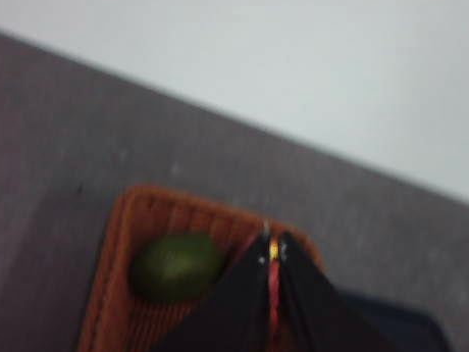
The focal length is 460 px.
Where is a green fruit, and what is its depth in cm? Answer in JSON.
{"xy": [175, 266], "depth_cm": 36.3}
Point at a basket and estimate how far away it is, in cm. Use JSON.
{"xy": [117, 291], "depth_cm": 33.0}
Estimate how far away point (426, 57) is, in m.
0.743
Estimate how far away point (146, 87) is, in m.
0.714
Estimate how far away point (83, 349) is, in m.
0.276
